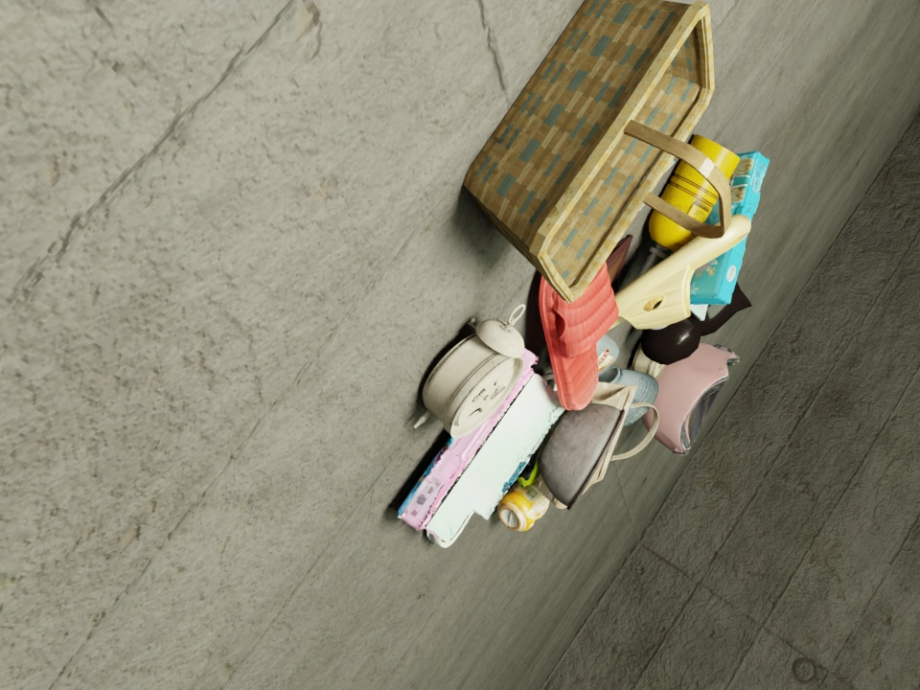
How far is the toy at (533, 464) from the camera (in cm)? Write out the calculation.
Edge pixels: (551, 430), (518, 485)
Physical size ≈ 9.3 cm
Size in pixels = √((551 - 518)² + (485 - 430)²) = 64 px
Focal length ≈ 880 px
Distance = focal length · physical size / size in pixels = 880 · 9.3 / 64 = 127.9 cm
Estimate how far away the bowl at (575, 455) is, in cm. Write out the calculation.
Edge pixels: (614, 407), (551, 496)
Physical size ≈ 13.8 cm
Size in pixels = √((614 - 551)² + (496 - 407)²) = 109 px
Distance = focal length · physical size / size in pixels = 880 · 13.8 / 109 = 111.4 cm
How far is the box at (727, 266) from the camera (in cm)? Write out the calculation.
Edge pixels: (748, 152), (704, 319)
Physical size ≈ 25.6 cm
Size in pixels = √((748 - 704)² + (319 - 152)²) = 173 px
Distance = focal length · physical size / size in pixels = 880 · 25.6 / 173 = 130.2 cm
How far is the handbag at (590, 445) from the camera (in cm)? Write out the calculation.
Edge pixels: (550, 498), (651, 402)
Physical size ≈ 20.3 cm
Size in pixels = √((651 - 550)² + (498 - 402)²) = 139 px
Distance = focal length · physical size / size in pixels = 880 · 20.3 / 139 = 128.5 cm
